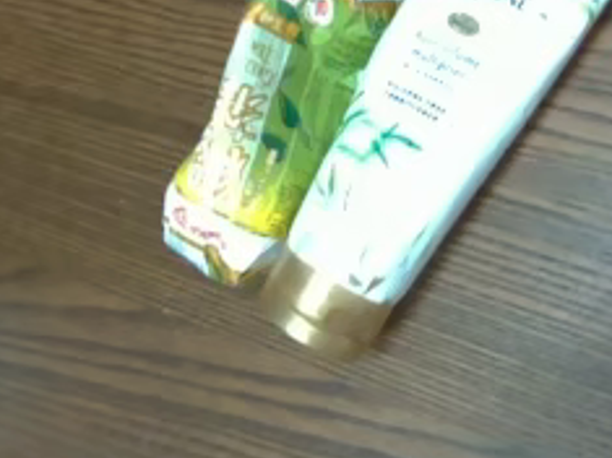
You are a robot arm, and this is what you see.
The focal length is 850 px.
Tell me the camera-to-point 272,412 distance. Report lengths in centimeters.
37.3
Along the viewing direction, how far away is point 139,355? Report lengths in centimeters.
40.6
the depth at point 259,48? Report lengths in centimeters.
32.3
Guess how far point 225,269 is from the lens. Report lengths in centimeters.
34.1
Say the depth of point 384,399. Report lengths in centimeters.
35.0
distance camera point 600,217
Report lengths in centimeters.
31.5
